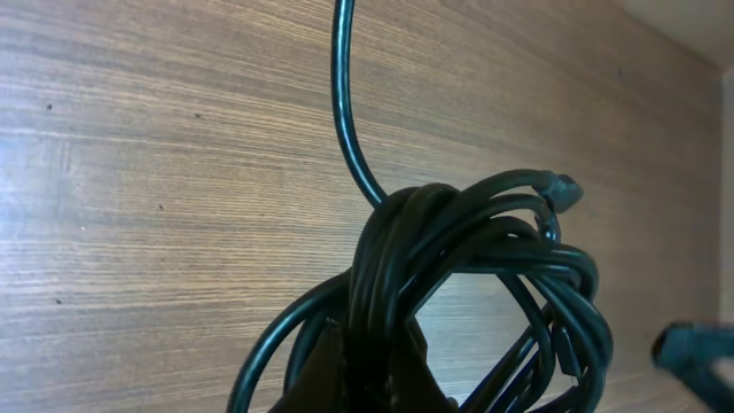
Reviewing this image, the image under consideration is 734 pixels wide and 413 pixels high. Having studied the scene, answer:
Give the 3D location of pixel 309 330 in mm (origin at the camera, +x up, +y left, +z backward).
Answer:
(-36, 17, -108)

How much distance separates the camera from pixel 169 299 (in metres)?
0.249

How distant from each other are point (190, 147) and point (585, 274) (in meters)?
0.246

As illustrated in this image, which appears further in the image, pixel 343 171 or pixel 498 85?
pixel 498 85

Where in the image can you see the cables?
(483, 230)

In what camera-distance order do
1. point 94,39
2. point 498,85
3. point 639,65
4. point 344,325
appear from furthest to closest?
1. point 639,65
2. point 498,85
3. point 94,39
4. point 344,325

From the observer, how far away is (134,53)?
0.243 m

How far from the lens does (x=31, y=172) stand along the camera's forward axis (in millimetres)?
217

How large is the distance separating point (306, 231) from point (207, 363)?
0.117 meters

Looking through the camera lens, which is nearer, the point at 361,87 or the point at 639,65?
the point at 361,87

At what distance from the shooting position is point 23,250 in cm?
21.5

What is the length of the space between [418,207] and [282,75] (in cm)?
23.1

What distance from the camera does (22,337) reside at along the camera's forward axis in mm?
214

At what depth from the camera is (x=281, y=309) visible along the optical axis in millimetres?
285

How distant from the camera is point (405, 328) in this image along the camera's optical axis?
8.5cm

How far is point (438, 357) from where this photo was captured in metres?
0.355

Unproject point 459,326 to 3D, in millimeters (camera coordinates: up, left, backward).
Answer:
(-118, -90, -367)

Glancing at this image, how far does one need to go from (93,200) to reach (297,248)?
5.39 inches
